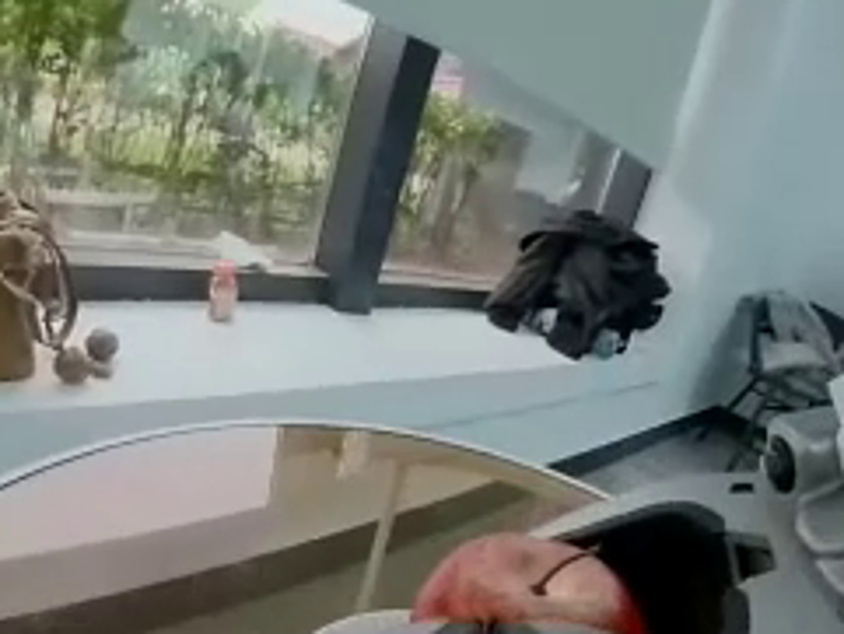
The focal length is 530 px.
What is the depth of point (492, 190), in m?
1.404
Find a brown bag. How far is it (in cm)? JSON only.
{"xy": [12, 299], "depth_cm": 42.4}
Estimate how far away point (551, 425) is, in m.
1.319
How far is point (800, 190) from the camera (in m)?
2.061
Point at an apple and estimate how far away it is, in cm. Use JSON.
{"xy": [492, 583], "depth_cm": 16.4}
